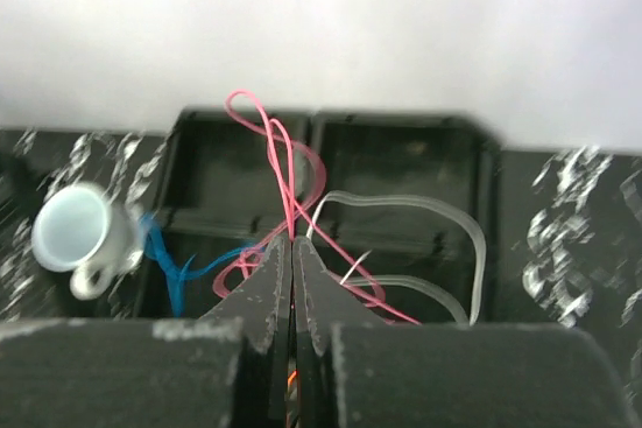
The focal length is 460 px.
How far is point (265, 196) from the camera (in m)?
0.52
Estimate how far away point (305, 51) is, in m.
0.36
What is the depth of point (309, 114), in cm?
45.5
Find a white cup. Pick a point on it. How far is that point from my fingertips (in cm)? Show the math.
Where the fingertips would meet: pixel (291, 246), depth ≈ 14.9 cm
White cup: pixel (86, 234), depth ≈ 46.6 cm
Forward = object depth - fingertip depth = 46.6 - 14.9 = 31.7 cm
Right of the fingertips ≈ -21.4 cm
Down from the fingertips ≈ 3.0 cm
Distance = sqrt(forward^2 + right^2 + down^2) = sqrt(31.7^2 + (-21.4)^2 + 3.0^2) = 38.4 cm
